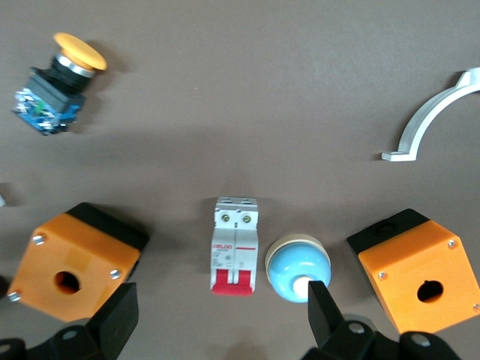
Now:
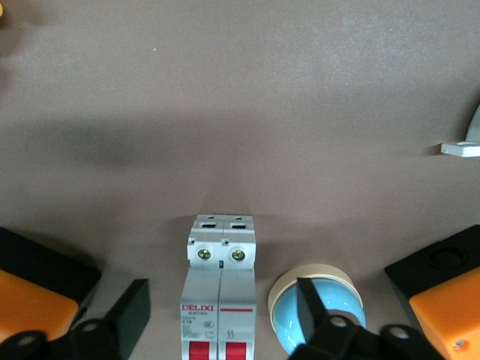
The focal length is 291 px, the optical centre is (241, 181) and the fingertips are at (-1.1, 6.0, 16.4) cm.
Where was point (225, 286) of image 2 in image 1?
[238, 236]
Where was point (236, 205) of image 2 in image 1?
[245, 191]
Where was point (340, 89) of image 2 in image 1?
[315, 116]
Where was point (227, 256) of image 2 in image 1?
[240, 219]
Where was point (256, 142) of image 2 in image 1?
[259, 149]
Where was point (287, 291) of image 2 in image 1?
[278, 250]
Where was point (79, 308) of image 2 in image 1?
[137, 258]
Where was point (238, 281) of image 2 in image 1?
[247, 234]
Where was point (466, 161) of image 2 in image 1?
[399, 165]
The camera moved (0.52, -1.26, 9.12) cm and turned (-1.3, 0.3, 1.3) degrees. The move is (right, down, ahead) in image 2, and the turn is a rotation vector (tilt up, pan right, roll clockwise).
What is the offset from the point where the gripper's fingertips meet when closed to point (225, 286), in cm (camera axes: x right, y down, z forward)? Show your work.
Same point in image 1: (238, 236)
Lens distortion: small
With the camera's turn undone = (238, 236) rotated by (1.3, -0.3, -1.3) degrees = (238, 229)
Disparity in y = 229 − 286 = -57 px
Pixels from centre = 229 − 181 = 48 px
Depth = (focal length × move down − pixels from centre × move ahead) ÷ disparity = (291 × (-1.26) − 48 × 9.12) ÷ (-57) = (-366.66 − 437.76) ÷ (-57) = -804.42 ÷ (-57) = 14.1 cm
Right of the camera = (x − centre x) × depth ÷ focal length = (225 − 241) × 14.1 ÷ 291 = -0.8 cm
Down from the camera = (y − centre y) × depth ÷ focal length = (286 − 181) × 14.1 ÷ 291 = 5.1 cm
Offset = (right, down, depth) − fingertips = (-0.8, 5.1, 14.1) − (-1.1, 6.0, 16.4) = (0.3, -0.9, -2.3) cm
Between the fingers? maybe
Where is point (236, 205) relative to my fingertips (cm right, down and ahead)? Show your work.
Same point in image 1: (245, 191)
Lens distortion: small
With the camera's turn undone = (245, 191) rotated by (1.3, -0.3, -1.3) degrees = (244, 184)
Disparity in y = 184 − 205 = -21 px
Pixels from centre = 184 − 181 = 3 px
Depth = (focal length × move down − pixels from centre × move ahead) ÷ disparity = (291 × (-1.26) − 3 × 9.12) ÷ (-21) = (-366.66 − 27.36) ÷ (-21) = -394.02 ÷ (-21) = 18.8 cm
Right of the camera = (x − centre x) × depth ÷ focal length = (236 − 241) × 18.8 ÷ 291 = -0.3 cm
Down from the camera = (y − centre y) × depth ÷ focal length = (205 − 181) × 18.8 ÷ 291 = 1.6 cm
Offset = (right, down, depth) − fingertips = (-0.3, 1.6, 18.8) − (-1.1, 6.0, 16.4) = (0.8, -4.4, 2.4) cm
Between the fingers? no
